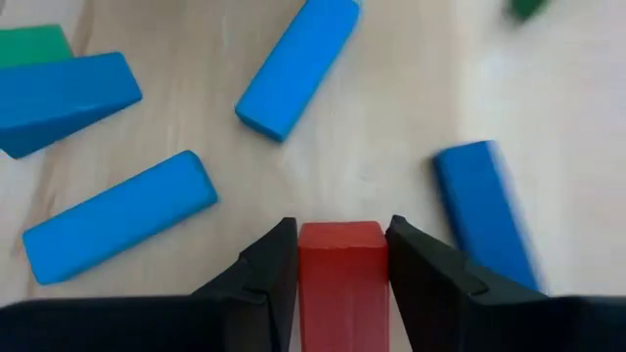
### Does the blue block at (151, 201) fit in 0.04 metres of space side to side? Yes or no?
yes

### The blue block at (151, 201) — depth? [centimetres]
approximately 13.0 centimetres

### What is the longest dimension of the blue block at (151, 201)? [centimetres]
approximately 7.7 centimetres

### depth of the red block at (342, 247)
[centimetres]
approximately 9.4 centimetres

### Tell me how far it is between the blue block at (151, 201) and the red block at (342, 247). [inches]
approximately 3.3 inches

